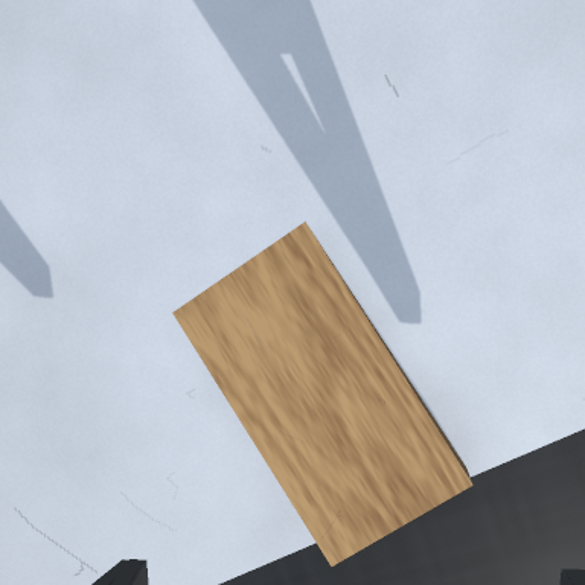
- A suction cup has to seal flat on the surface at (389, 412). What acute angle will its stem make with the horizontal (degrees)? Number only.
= 81
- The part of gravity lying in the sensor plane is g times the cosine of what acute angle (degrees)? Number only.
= 80
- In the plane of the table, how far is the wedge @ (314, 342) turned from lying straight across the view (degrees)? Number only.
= 56
